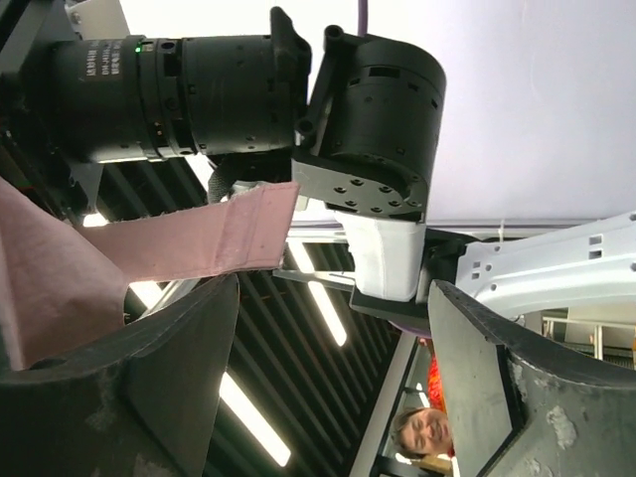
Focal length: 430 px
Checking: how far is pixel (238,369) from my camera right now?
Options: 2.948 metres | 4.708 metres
2.948 metres

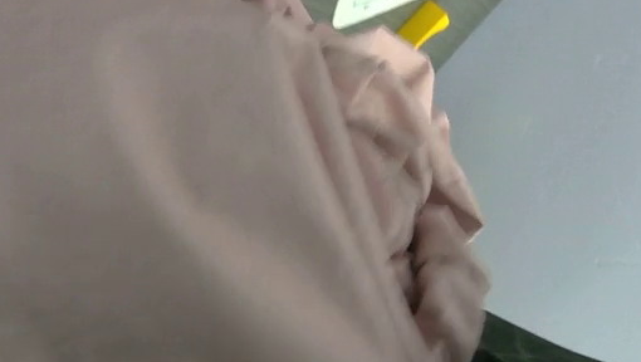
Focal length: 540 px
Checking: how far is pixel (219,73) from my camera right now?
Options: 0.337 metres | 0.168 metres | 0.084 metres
0.084 metres

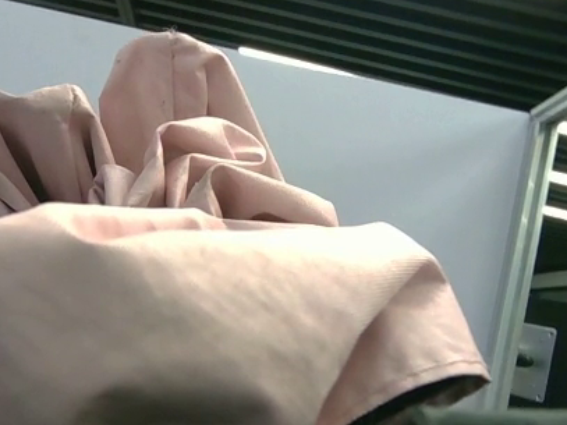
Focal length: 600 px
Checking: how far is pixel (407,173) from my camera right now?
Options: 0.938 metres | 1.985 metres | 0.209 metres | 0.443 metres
0.938 metres

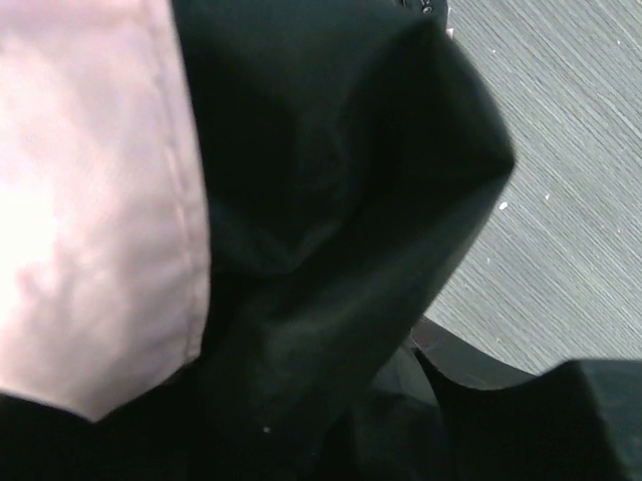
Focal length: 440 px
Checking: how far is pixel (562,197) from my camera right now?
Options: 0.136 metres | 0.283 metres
0.283 metres

